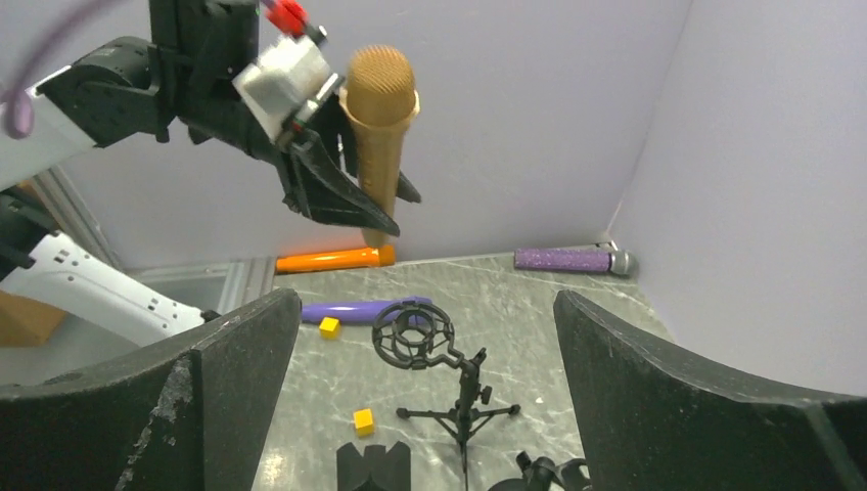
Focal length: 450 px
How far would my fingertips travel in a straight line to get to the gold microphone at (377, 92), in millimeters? 166 millimeters, roughly.
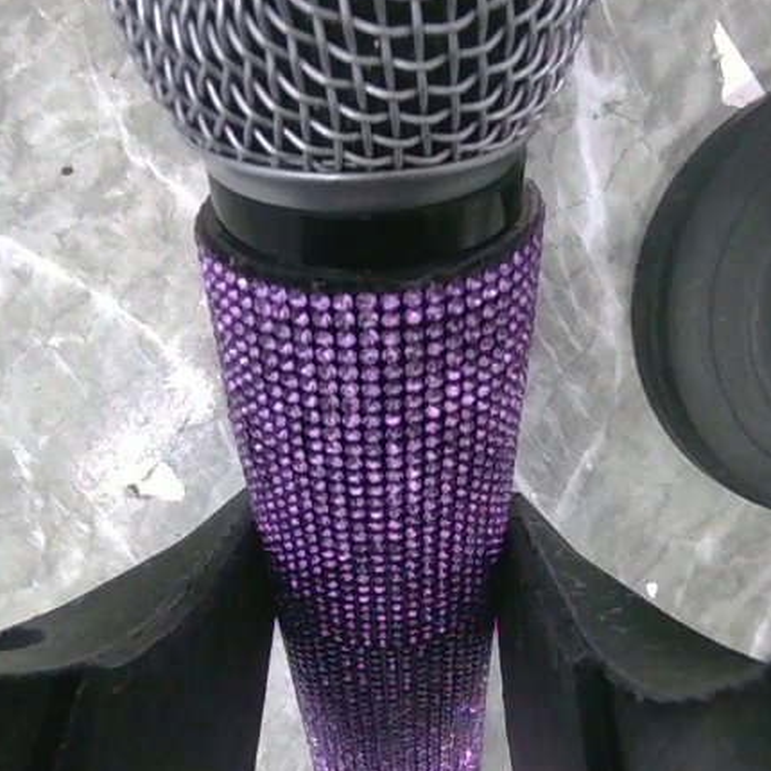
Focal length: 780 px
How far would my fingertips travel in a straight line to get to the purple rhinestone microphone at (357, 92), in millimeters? 95 millimeters, roughly.
